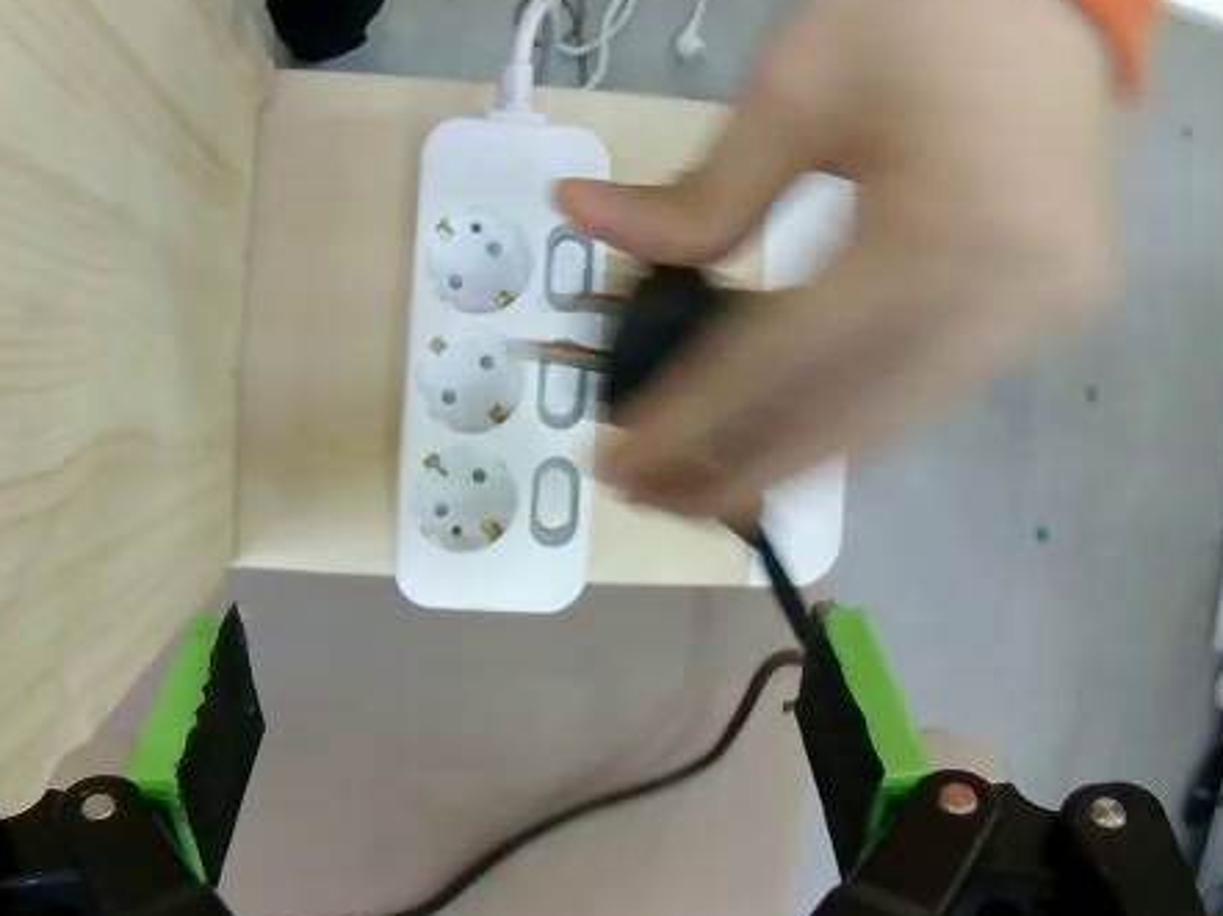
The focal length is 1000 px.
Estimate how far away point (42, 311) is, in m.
0.166
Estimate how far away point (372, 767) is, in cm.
43.5
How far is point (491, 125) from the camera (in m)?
0.353
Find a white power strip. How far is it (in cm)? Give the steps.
Position in the image: (496, 419)
Endpoints: (488, 607), (516, 121)
Span in the image = √((516 − 488)² + (607 − 121)²) = 487 px
True span ≈ 17.4 cm
Distance = focal length × true span ÷ span in the image = 1000 × 17.4 ÷ 487 = 35.7 cm
